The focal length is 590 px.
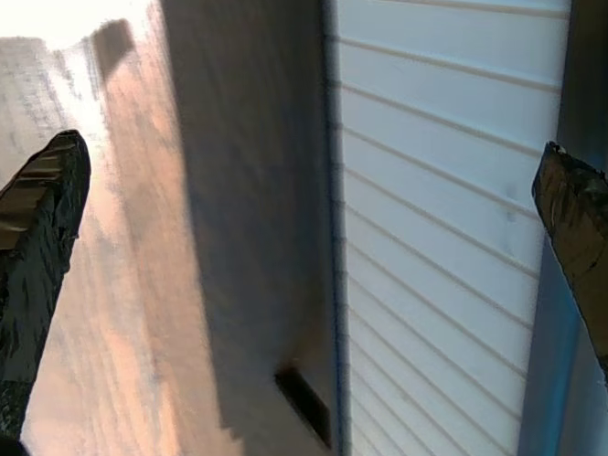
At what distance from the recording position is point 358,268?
305mm

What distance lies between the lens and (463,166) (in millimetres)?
213

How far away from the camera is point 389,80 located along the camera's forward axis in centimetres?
24.2

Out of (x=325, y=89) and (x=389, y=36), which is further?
(x=325, y=89)

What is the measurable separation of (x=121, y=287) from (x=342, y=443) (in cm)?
17.7

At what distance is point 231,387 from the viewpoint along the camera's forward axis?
1.547ft

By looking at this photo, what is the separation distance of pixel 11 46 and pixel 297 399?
0.322m

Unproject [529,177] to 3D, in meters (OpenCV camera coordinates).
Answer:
(0.069, -0.016, 0.185)

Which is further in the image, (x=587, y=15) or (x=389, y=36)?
(x=389, y=36)

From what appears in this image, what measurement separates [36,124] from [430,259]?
0.229 m

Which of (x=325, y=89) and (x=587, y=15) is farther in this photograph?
(x=325, y=89)

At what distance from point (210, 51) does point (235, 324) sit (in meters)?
0.204

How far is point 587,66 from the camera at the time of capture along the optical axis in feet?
0.474

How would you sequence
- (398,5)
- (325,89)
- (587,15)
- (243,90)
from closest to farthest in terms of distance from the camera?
1. (587,15)
2. (398,5)
3. (325,89)
4. (243,90)

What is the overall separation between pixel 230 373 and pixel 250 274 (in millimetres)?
85

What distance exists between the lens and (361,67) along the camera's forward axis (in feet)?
0.851

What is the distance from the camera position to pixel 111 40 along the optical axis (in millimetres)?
326

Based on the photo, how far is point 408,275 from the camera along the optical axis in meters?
0.263

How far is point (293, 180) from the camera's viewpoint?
42.5 centimetres

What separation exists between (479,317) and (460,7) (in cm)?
11.1

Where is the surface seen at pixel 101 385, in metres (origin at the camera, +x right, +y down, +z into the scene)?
(-0.142, 0.110, 0.412)

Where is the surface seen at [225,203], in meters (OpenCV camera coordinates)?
(-0.054, -0.017, 0.404)

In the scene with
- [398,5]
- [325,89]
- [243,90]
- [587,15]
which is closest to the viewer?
[587,15]
